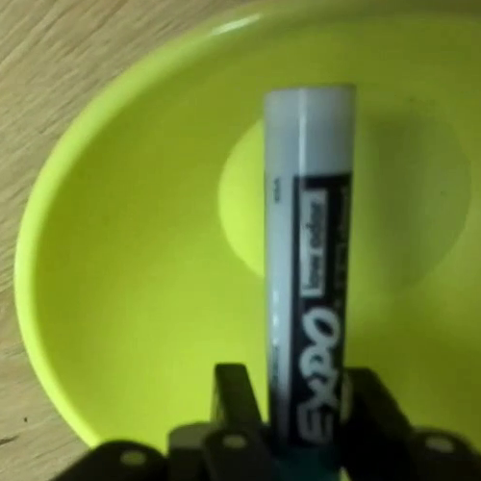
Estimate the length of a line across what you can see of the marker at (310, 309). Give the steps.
Real span ≈ 1.5 cm
Edge pixels: (267, 308), (344, 310)
Span in the image = √((344 − 267)² + (310 − 308)²) = 77 px
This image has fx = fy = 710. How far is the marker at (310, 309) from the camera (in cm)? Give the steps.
Distance = focal length × real span ÷ span in the image = 710 × 1.5 ÷ 77 = 13.8 cm
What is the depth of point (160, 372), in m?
0.234
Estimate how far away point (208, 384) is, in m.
0.241
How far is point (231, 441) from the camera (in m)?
0.127
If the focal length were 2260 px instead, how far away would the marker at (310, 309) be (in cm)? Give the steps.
Distance = focal length × real span ÷ span in the image = 2260 × 1.5 ÷ 77 = 44.0 cm
